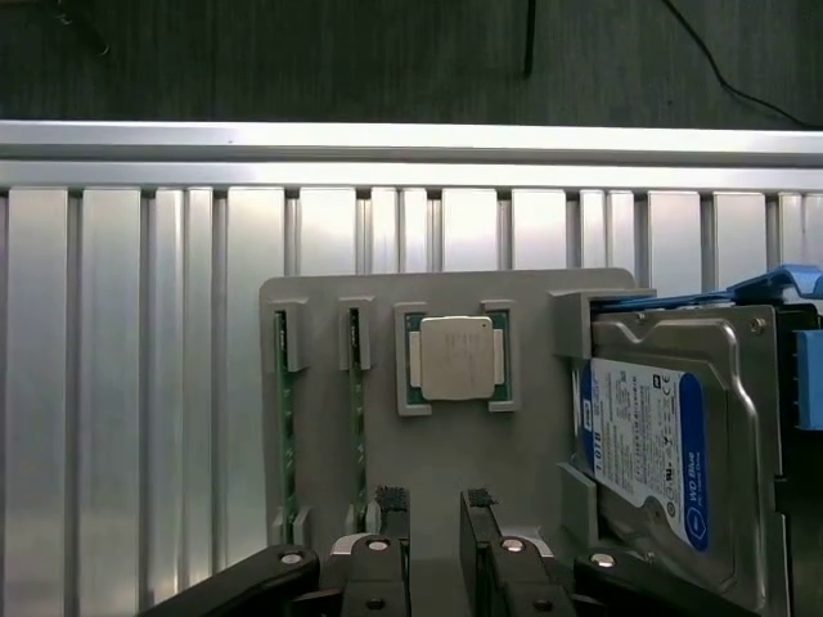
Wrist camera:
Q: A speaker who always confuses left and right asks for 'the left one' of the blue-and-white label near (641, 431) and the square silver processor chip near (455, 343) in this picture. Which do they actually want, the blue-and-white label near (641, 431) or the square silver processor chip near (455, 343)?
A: The blue-and-white label.
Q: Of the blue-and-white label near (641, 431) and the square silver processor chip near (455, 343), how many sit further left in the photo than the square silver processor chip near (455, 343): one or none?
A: None.
